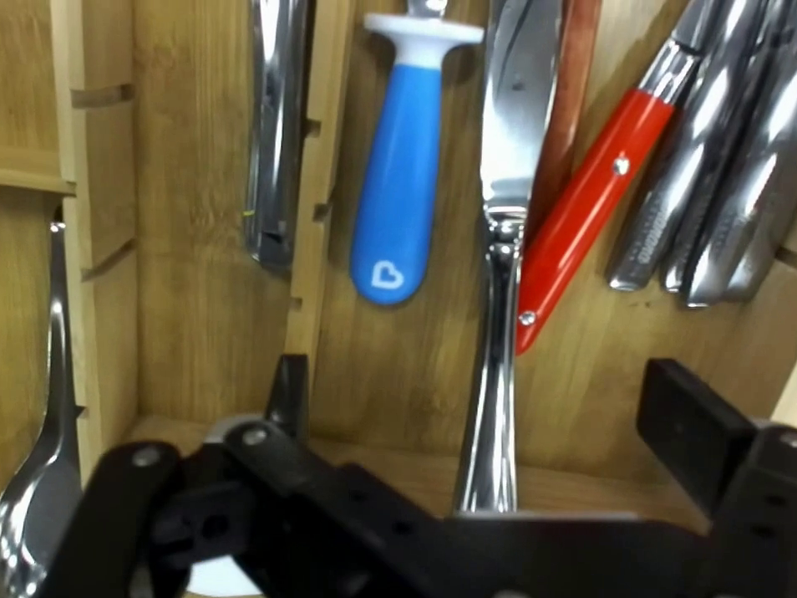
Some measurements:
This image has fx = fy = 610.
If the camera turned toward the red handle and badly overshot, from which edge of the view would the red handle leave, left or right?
left
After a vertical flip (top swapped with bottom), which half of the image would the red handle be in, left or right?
right
